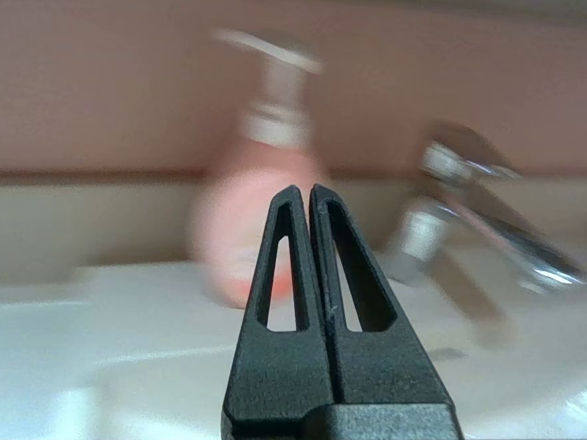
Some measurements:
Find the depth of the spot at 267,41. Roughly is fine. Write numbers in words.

twenty-seven centimetres

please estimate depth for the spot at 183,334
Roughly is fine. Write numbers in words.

thirty-six centimetres

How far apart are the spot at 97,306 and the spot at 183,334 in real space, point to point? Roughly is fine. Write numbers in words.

eight centimetres

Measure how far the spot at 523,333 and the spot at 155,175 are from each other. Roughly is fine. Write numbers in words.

thirty-eight centimetres

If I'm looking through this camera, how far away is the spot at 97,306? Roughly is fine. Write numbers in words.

thirty-seven centimetres

